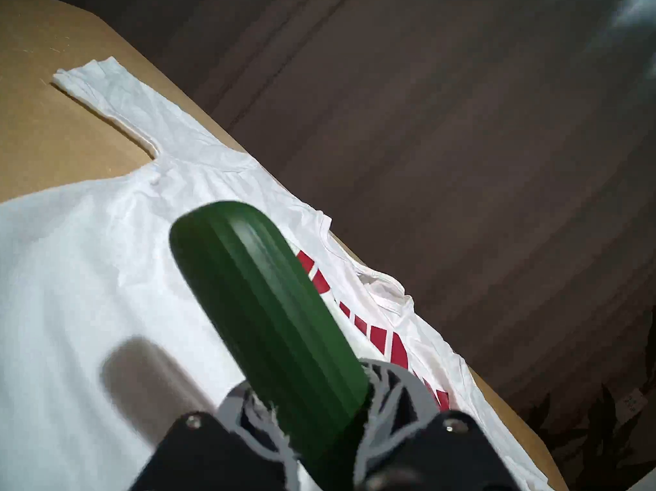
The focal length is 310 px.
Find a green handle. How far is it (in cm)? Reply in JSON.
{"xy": [239, 266], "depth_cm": 8.0}
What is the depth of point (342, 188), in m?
1.049
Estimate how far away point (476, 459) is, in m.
0.064
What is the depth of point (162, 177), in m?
0.218
